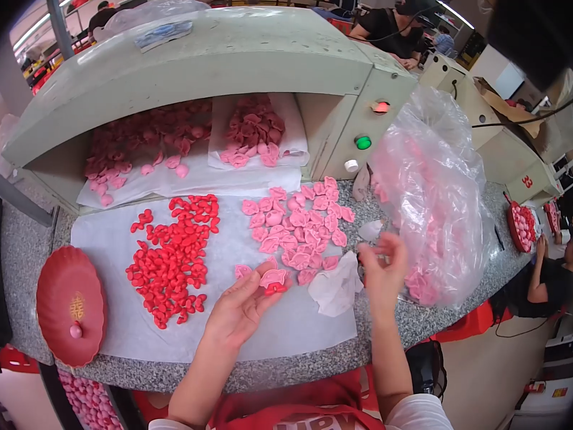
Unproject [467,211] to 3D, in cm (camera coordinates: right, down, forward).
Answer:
(35.8, -1.7, 32.5)

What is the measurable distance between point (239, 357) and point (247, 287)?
151 millimetres

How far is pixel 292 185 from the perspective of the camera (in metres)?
0.436

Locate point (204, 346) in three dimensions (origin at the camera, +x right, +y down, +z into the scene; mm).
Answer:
(-107, 169, 233)

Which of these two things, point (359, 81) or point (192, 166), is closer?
point (359, 81)

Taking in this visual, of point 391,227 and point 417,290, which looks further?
point 391,227

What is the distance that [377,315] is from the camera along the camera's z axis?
0.280m

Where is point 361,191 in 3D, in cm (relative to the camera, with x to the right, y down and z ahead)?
(15.6, -5.1, 44.2)

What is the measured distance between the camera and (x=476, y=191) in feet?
0.991

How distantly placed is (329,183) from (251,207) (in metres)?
0.170

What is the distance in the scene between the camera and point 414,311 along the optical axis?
0.378m

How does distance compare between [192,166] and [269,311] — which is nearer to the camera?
[269,311]

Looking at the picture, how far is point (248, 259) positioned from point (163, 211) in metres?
0.196

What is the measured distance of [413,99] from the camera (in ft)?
1.372

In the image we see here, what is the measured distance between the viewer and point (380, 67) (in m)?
0.217

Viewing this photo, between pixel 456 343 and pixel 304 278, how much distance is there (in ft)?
2.970

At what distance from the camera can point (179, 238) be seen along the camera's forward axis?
346 mm

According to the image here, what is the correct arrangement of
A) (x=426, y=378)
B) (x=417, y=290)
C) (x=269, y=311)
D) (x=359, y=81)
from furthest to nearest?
(x=426, y=378) > (x=417, y=290) > (x=269, y=311) > (x=359, y=81)

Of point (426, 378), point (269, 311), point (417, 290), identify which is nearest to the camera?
point (269, 311)

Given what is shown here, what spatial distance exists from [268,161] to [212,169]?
0.375 ft

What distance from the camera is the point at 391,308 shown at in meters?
0.276

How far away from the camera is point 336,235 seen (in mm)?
408

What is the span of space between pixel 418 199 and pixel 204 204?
0.390 m
